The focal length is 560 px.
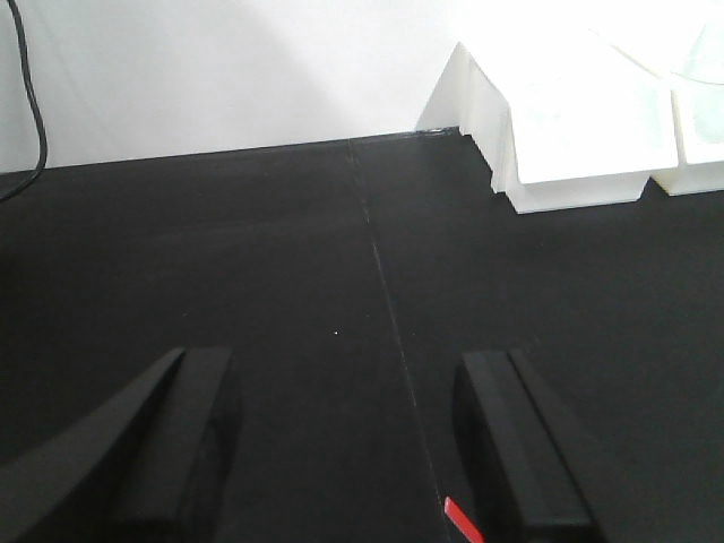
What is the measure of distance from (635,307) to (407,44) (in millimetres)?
394

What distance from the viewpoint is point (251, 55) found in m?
0.660

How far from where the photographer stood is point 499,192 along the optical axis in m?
0.616

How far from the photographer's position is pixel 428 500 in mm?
355

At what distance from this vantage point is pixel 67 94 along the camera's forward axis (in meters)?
0.663

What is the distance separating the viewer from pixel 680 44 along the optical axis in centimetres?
70.3

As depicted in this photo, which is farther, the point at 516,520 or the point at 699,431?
the point at 699,431

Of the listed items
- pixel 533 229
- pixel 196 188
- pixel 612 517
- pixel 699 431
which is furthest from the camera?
pixel 196 188

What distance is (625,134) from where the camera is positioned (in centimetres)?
54.3

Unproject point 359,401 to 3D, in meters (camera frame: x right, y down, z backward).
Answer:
(0.008, 0.115, -0.415)

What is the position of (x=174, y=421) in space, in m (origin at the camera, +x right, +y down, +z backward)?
(-0.027, 0.028, -0.089)

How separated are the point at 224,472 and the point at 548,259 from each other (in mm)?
475

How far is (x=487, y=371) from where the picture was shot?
0.335ft

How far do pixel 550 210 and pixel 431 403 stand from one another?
276 mm

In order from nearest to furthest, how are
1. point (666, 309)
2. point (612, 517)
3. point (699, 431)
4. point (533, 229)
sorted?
point (612, 517) < point (699, 431) < point (666, 309) < point (533, 229)

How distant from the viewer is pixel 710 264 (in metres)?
0.509

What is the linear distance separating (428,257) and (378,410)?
17.9 centimetres

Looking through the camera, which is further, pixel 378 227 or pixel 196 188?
pixel 196 188

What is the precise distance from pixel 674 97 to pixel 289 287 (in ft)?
1.367

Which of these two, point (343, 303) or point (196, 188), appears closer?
point (343, 303)

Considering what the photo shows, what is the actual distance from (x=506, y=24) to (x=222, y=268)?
1.452 ft

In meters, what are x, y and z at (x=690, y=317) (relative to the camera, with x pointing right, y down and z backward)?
(0.280, 0.058, -0.460)

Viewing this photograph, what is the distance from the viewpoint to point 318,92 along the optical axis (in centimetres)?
69.6
